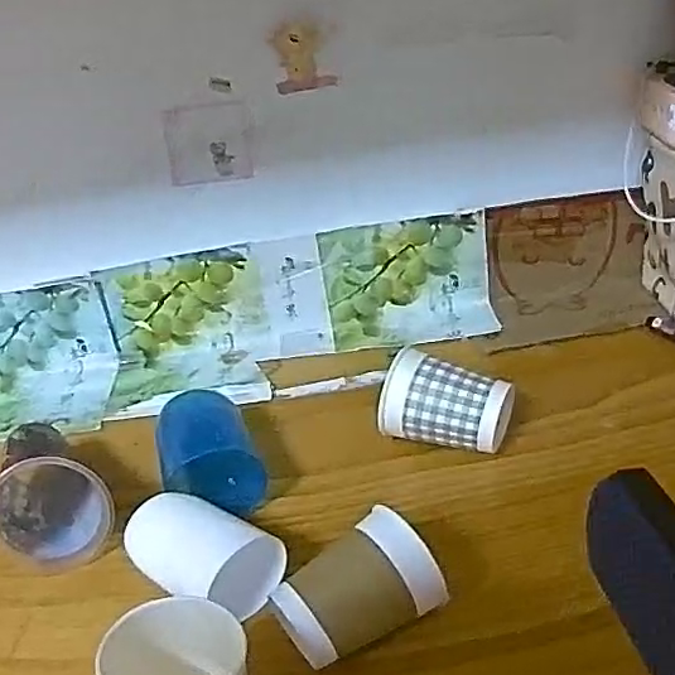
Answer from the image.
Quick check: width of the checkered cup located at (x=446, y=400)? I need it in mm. 60 millimeters.
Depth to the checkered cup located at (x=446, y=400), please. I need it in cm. 53.6 centimeters.
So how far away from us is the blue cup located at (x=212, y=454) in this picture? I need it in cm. 51.5 centimeters.
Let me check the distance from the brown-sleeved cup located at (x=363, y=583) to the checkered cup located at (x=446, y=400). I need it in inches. 7.0 inches.
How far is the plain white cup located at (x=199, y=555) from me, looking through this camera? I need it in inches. 17.1 inches.
